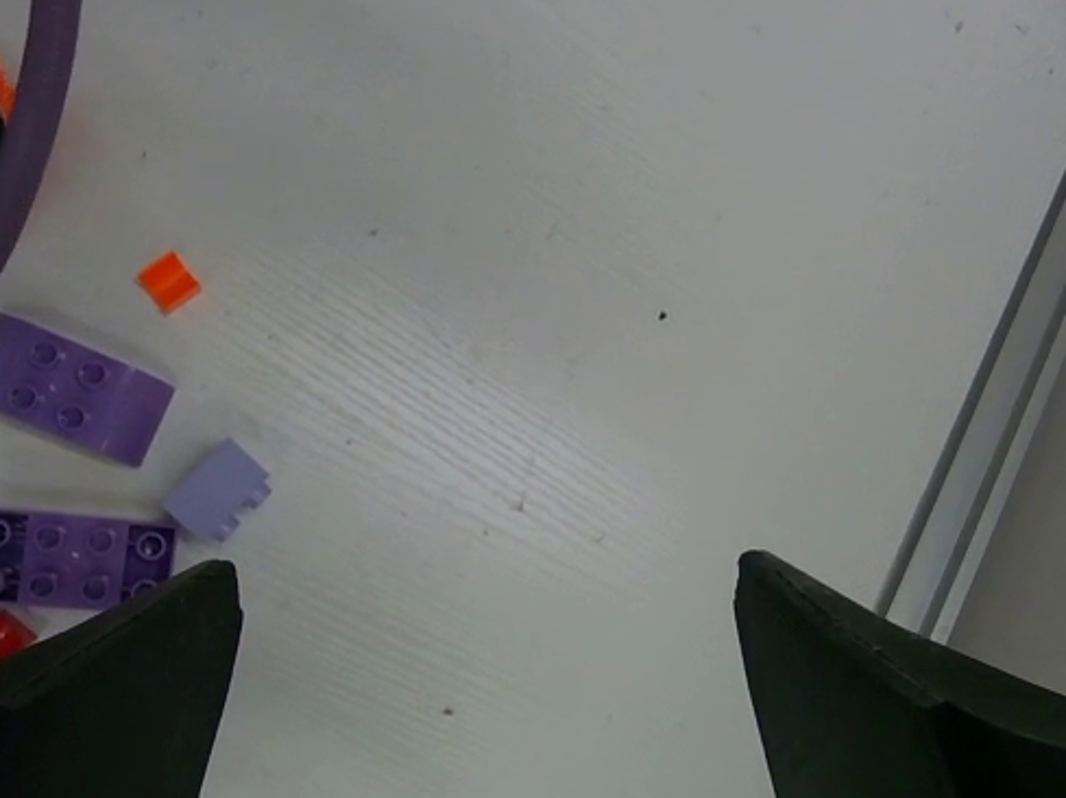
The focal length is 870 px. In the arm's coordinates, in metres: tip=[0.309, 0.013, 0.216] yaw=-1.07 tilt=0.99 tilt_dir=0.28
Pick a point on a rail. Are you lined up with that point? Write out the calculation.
Rail: at (1036, 371)
Where the gripper would land if lowered vertically: (348, 552)
Error right in the image ≈ 0.369 m
Error up in the image ≈ 0.090 m
Image right, in the arm's axes = (cos(yaw), sin(yaw)) = (cos(-1.07), sin(-1.07)) = (0.480, -0.877)
Image up, in the arm's axes = (-sin(yaw), cos(yaw)) = (0.877, 0.480)
Move = error right × image right + error up × image up = 0.369 × (0.480, -0.877) + 0.090 × (0.877, 0.480) = (0.256, -0.280) m
Target = tip + move = (0.309, 0.013) + (0.256, -0.280) = (0.565, -0.267) m
Distance to move = √(0.256² + (-0.280)²) = 0.379 m
Lined up (within 0.02 m)? 0.379 ≥ 0.02, so no
